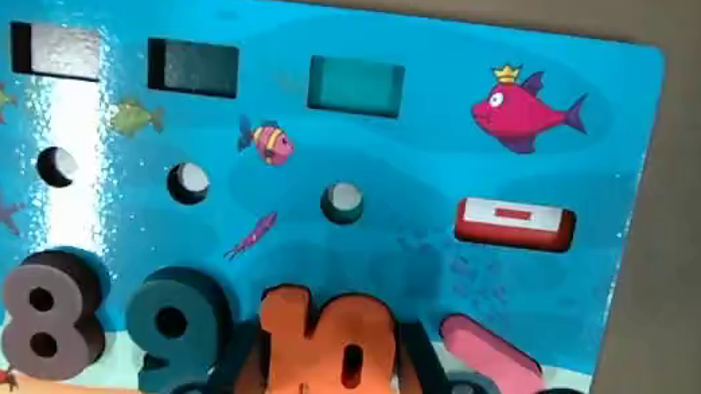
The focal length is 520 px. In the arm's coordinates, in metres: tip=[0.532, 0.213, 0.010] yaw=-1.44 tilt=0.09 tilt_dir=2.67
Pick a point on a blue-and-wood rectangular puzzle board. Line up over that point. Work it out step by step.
Blue-and-wood rectangular puzzle board: pixel (284, 100)
Going straight down, the gripper lands at: (336, 342)
Gap right in the picture ~ -0.013 m
Gap up in the picture ~ 0.072 m
Picture right, in the arm's axes = (cos(yaw), sin(yaw)) = (cos(-1.44), sin(-1.44)) = (0.130, -0.991)
Picture up, in the arm's axes = (-sin(yaw), cos(yaw)) = (0.991, 0.130)
Move = gap right * picture right + gap up * picture up = -0.013 * (0.130, -0.991) + 0.072 * (0.991, 0.130) = (0.070, 0.022) m
Goal = tip + move = (0.532, 0.213) + (0.070, 0.022) = (0.602, 0.235) m
Distance to move = sqrt(0.070**2 + 0.022**2) = 0.073 m
Lined up already (within 0.02 m)? 0.073 >= 0.02, so no
